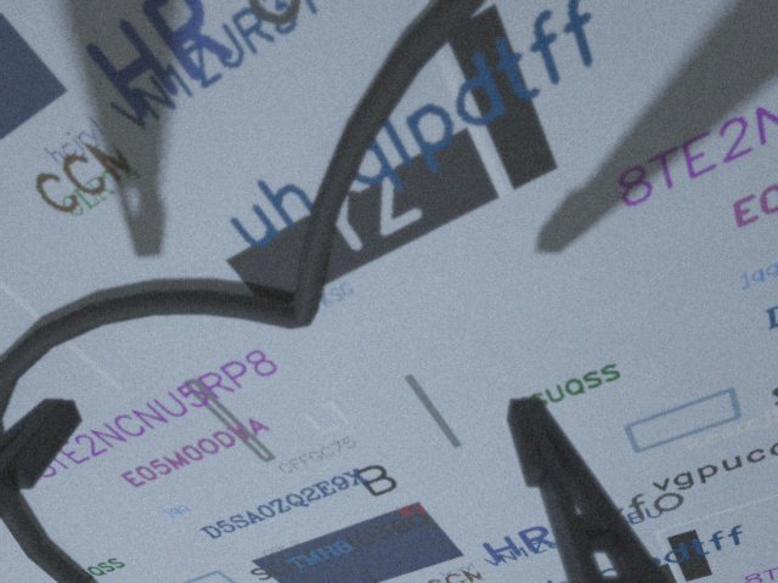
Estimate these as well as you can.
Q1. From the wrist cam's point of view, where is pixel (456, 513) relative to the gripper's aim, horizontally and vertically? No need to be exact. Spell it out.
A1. Right four centimetres and down nine centimetres.

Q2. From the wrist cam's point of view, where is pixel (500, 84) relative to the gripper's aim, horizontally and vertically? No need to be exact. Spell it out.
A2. Right four centimetres and up six centimetres.

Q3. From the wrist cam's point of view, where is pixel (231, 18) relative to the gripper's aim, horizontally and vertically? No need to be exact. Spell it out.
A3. Left one centimetre and up seven centimetres.

